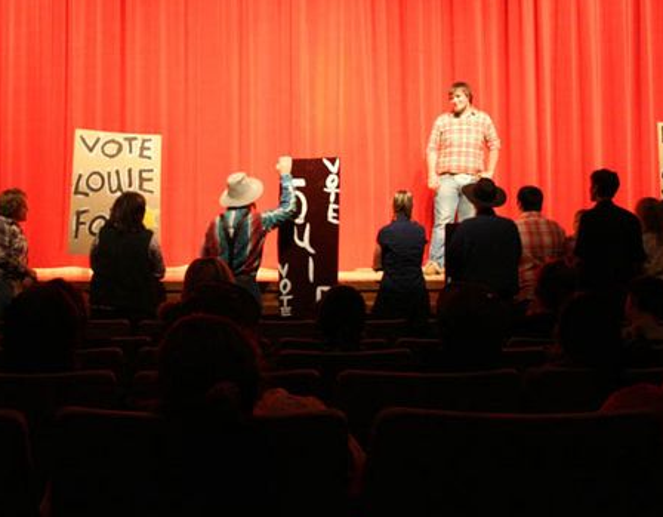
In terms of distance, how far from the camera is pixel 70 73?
355 inches

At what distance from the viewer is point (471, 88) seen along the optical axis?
959cm

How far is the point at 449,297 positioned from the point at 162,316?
4.29ft

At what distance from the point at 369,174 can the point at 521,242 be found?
151 inches

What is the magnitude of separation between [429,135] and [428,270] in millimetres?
1637

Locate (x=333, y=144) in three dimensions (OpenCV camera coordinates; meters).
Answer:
(0.02, -1.14, 9.43)

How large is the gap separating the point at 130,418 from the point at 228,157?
7.71 metres

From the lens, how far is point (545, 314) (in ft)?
13.4

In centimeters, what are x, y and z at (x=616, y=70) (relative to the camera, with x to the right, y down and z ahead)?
(299, -198, 984)

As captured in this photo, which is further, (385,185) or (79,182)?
(385,185)

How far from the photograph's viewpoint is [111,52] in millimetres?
9109

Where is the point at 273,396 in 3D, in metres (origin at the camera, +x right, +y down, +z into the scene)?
(-0.13, 0.31, 2.15)

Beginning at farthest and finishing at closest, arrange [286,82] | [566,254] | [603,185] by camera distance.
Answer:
1. [286,82]
2. [566,254]
3. [603,185]

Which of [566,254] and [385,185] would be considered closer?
[566,254]

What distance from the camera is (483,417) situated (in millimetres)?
1672

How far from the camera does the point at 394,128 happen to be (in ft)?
31.3

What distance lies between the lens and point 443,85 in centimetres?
963

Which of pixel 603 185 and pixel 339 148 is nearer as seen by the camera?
pixel 603 185

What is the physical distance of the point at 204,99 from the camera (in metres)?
9.25

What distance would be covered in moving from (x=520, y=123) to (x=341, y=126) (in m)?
1.91

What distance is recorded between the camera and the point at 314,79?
9416 mm

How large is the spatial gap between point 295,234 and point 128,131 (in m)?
3.27

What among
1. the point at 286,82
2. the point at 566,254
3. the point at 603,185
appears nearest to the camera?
the point at 603,185
